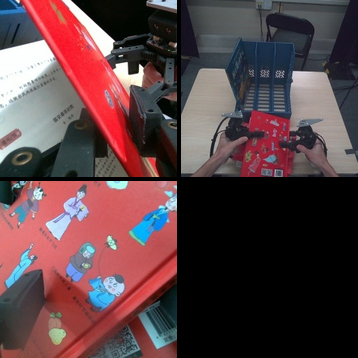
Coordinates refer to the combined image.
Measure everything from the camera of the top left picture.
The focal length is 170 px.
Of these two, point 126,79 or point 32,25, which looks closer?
point 32,25

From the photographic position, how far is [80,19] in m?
0.449

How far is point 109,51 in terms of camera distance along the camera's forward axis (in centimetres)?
43.3

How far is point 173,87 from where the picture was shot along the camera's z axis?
18.7cm

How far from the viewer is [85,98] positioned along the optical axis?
2.48 inches

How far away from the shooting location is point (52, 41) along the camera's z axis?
0.207 feet

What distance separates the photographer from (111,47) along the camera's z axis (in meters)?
0.454

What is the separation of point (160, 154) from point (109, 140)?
2.5 centimetres

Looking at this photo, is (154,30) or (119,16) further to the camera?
(119,16)

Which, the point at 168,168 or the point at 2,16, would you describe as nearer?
the point at 168,168

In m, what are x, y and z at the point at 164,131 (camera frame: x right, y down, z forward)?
(0.031, 0.017, 0.064)

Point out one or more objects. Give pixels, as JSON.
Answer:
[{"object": "red cover", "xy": [93, 84]}, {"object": "white printed page", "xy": [6, 108]}]

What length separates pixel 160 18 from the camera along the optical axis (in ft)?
0.691

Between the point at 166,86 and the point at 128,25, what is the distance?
93.0cm

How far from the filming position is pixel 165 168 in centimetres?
6.2

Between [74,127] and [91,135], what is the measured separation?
0.033 feet

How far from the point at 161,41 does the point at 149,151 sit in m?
0.196

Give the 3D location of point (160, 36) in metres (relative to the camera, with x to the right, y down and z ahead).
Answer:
(0.103, -0.073, 0.225)
